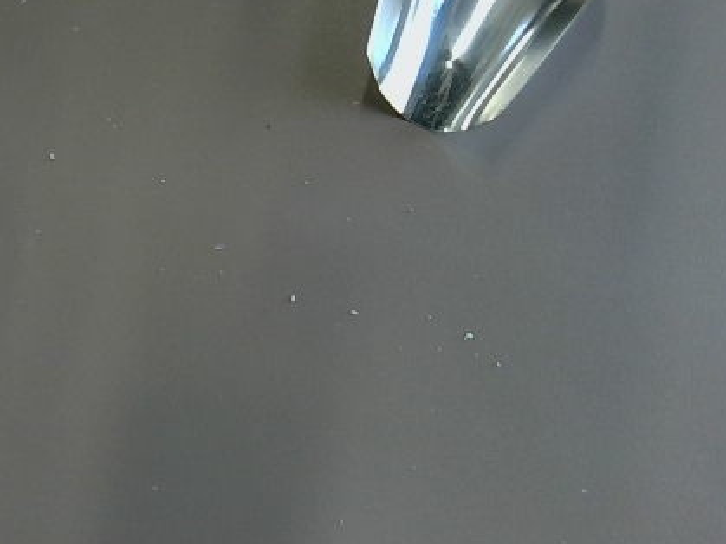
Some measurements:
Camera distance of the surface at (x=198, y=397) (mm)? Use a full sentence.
The surface at (x=198, y=397) lies at roughly 362 mm from the camera.
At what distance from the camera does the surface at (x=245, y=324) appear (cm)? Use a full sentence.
The distance between the lens and the surface at (x=245, y=324) is 36.6 cm.
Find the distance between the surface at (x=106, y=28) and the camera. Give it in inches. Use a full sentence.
From the lens, the surface at (x=106, y=28) is about 15.2 in away.
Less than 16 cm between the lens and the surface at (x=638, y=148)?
No
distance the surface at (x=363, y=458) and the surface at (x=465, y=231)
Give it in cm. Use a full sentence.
Between the surface at (x=363, y=458) and the surface at (x=465, y=231), the distance is 11.1 cm.
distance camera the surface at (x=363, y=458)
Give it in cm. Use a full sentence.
The surface at (x=363, y=458) sits 35.8 cm from the camera.
